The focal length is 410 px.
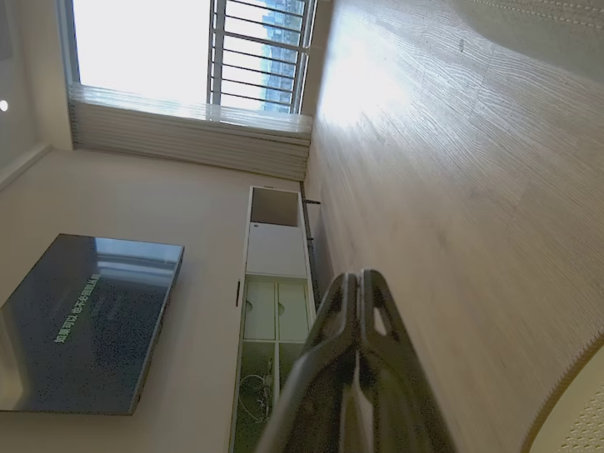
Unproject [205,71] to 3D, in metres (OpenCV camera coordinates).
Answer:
(-0.787, -1.283, 3.509)

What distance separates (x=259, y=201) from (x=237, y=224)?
1.275 feet

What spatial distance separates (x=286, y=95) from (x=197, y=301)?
2.08 m

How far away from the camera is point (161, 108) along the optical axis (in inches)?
138.11

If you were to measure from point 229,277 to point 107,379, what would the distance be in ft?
2.87

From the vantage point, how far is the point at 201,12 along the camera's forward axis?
10.747ft

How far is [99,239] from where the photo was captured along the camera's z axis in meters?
2.54

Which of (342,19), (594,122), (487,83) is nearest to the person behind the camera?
(594,122)

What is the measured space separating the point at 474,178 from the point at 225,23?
3.04 m

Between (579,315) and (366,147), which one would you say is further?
(366,147)

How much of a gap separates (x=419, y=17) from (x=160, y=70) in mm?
2730

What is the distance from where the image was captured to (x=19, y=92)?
331.8 cm

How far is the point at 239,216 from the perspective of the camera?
310.5cm

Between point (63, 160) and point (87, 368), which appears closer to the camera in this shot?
point (87, 368)

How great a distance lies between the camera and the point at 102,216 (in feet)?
9.55

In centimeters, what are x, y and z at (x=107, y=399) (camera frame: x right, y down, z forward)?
(-74.7, 67.2, 172.3)

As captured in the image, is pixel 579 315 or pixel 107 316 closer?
pixel 579 315

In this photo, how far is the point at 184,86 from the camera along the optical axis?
357.6cm

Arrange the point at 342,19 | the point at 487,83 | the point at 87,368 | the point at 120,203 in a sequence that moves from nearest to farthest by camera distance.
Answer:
the point at 487,83 < the point at 87,368 < the point at 342,19 < the point at 120,203

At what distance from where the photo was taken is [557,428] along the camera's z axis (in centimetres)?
41.7

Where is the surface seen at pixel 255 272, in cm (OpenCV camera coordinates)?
(-21.4, 21.9, 201.2)

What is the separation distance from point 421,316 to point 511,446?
449 mm

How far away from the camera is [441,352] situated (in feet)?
3.28
